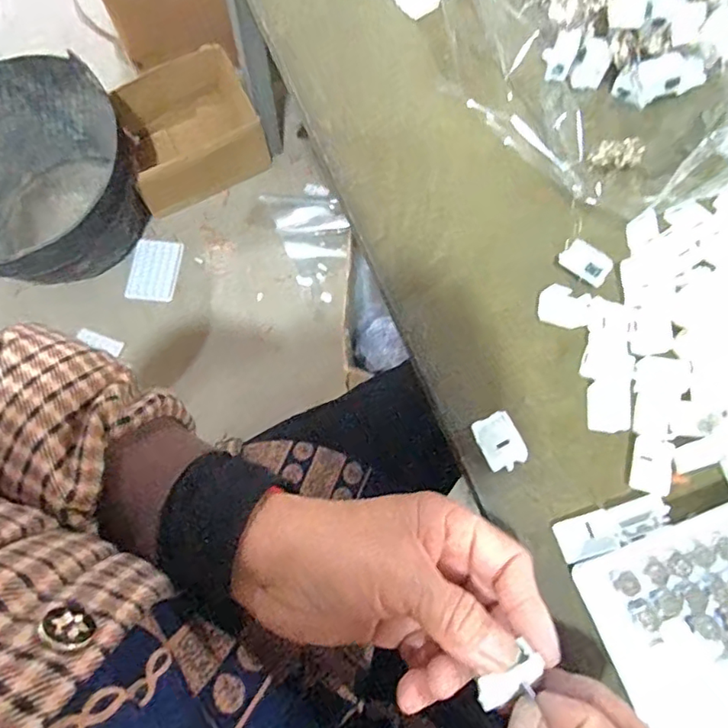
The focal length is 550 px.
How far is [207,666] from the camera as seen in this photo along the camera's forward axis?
9.25 inches

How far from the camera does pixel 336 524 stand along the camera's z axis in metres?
0.232

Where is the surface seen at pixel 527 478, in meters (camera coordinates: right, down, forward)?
(0.087, 0.061, 0.290)

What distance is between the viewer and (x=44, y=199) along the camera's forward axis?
3.747ft

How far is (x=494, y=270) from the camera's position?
329mm

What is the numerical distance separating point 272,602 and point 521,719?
0.358ft

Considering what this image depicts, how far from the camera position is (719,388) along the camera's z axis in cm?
29.7

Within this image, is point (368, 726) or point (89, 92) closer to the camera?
point (368, 726)

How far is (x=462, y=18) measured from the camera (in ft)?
1.256

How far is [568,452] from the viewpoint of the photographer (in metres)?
0.295

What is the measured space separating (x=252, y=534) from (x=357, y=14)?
0.356 metres

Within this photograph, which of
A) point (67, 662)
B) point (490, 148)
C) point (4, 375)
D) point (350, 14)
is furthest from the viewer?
point (350, 14)

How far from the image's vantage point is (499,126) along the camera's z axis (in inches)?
13.74

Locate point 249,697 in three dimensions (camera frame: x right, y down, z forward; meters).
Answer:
(-0.050, 0.146, 0.239)

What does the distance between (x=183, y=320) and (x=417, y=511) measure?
92.8 cm

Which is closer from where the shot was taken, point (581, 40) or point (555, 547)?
point (555, 547)

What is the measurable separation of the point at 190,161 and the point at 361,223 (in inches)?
32.65

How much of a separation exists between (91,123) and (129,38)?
201 mm

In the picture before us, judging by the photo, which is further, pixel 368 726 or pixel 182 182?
pixel 182 182

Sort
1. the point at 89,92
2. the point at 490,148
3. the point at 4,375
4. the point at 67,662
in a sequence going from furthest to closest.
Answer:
the point at 89,92
the point at 490,148
the point at 4,375
the point at 67,662

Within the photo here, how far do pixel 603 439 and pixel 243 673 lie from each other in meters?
0.214

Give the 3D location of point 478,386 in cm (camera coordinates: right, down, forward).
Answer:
(6.4, 1.3, 30.5)

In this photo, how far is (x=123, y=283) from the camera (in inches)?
42.68
